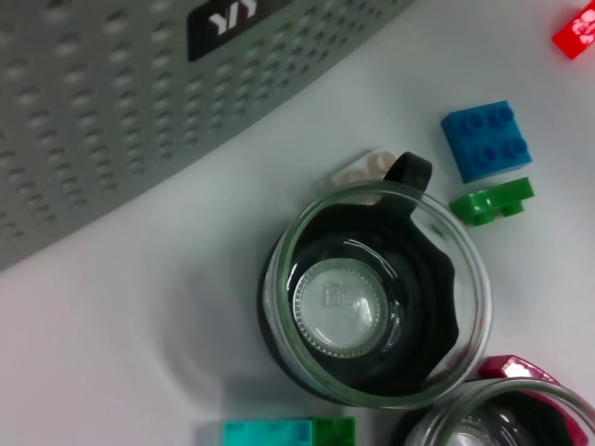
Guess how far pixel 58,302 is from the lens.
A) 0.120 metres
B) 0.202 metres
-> B
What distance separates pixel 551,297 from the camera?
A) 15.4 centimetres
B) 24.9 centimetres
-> B
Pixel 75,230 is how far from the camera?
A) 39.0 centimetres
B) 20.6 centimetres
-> B
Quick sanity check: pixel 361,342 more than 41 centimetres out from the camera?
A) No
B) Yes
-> A
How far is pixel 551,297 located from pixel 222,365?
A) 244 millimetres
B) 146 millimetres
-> B
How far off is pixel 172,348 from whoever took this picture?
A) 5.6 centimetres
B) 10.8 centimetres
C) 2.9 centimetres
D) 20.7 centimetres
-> D
